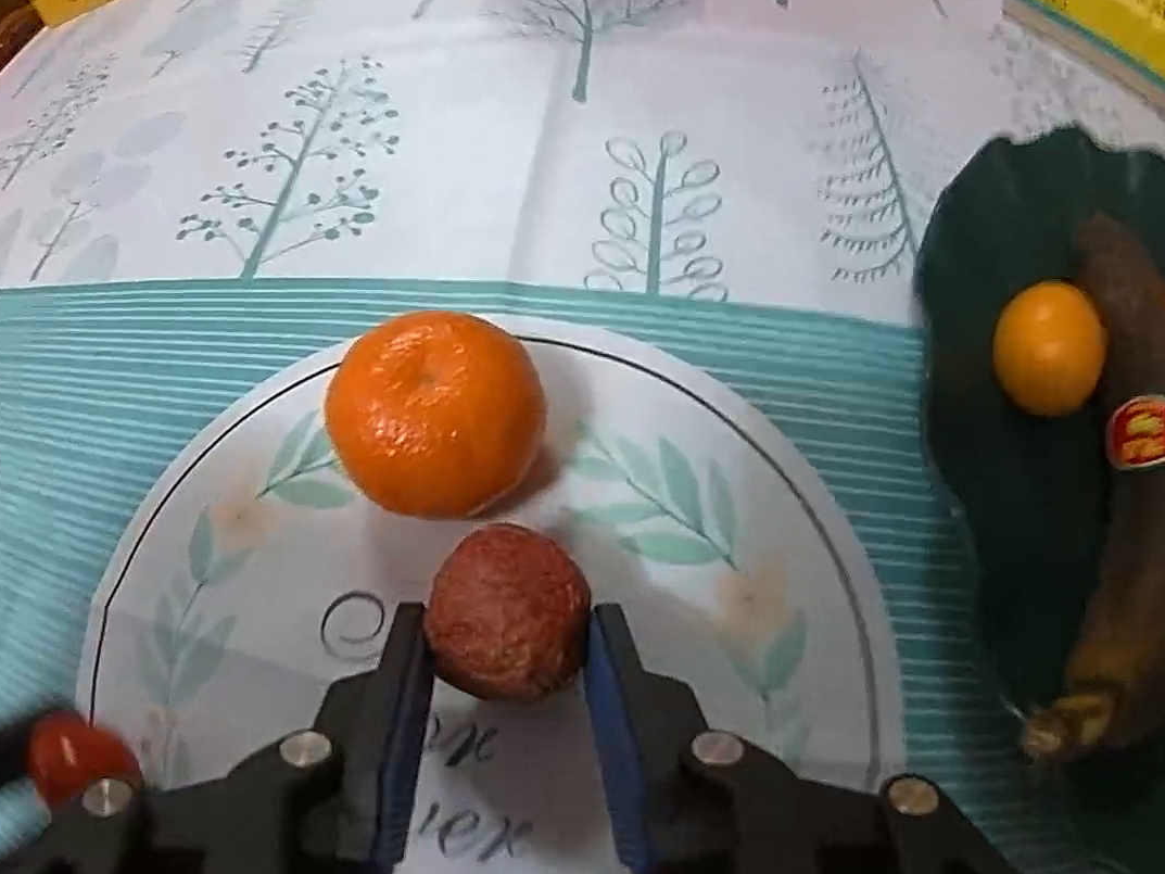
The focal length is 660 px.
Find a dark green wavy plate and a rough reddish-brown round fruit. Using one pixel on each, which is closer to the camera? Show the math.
Dark green wavy plate: pixel (993, 224), depth ~ 14.0 cm
Rough reddish-brown round fruit: pixel (507, 610), depth ~ 10.3 cm
Depths: 10.3 < 14.0
Closer: rough reddish-brown round fruit
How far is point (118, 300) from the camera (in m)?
0.21
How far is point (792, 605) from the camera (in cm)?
12.9
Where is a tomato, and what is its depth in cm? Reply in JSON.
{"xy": [63, 743], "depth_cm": 10.5}
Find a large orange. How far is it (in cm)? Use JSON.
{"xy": [435, 413], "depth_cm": 12.5}
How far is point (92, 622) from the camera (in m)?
0.15
